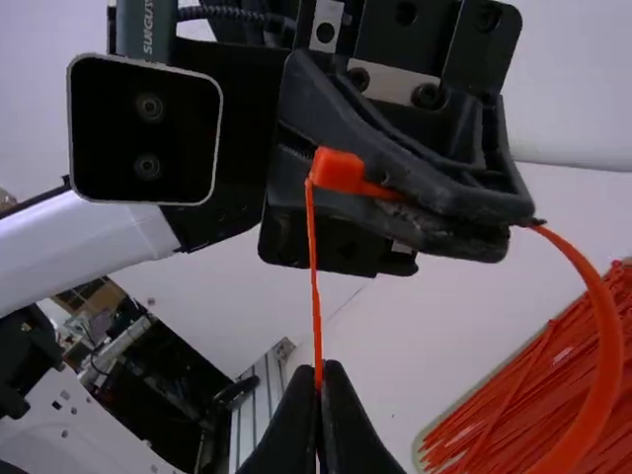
1. How far into the scene is the surface at column 451, row 381, counting from the camera?
A) 249 millimeters
B) 510 millimeters
B) 510 millimeters
2. Estimate how far from the lens the surface at column 219, row 89 is.
A) 258 millimeters
B) 176 millimeters
C) 120 millimeters
C) 120 millimeters
3. Now determine: the surface at column 37, row 206 or the surface at column 573, row 288, which is farther from the camera?
A) the surface at column 37, row 206
B) the surface at column 573, row 288
B) the surface at column 573, row 288
4. distance from camera to the surface at column 457, row 369?
A) 519 millimeters
B) 1062 millimeters
A) 519 millimeters
5. When you look at this photo, can you tell me which of the two, the surface at column 86, row 394 or the surface at column 243, row 413, is positioned farther away from the camera that took it?
A) the surface at column 243, row 413
B) the surface at column 86, row 394
A) the surface at column 243, row 413
